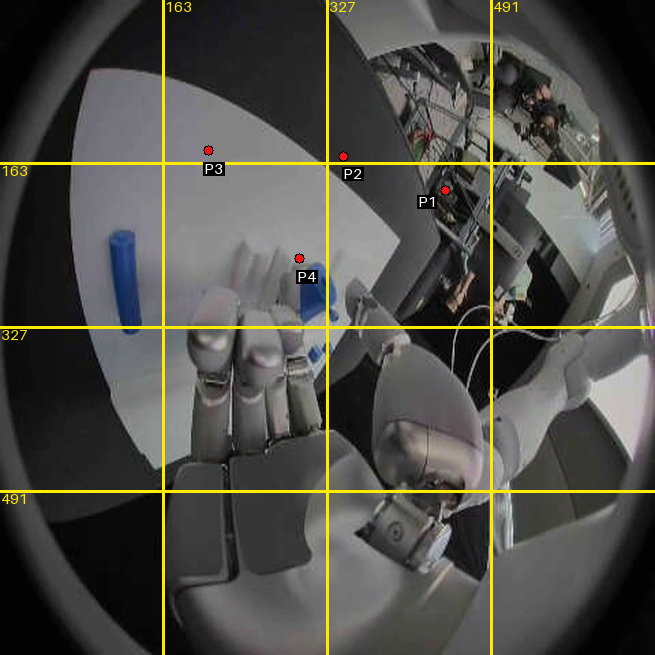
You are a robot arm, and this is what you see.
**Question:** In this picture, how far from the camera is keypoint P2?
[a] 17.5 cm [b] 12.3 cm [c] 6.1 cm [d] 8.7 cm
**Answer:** [b]

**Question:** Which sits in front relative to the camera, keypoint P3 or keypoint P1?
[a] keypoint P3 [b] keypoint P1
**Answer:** [a]

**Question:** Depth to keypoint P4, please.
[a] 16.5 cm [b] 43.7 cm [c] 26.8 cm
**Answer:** [a]

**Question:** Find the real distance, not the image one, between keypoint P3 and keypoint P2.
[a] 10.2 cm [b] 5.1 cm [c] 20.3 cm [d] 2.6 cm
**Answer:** [a]

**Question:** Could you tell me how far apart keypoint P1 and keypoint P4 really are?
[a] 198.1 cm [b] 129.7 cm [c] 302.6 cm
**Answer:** [b]

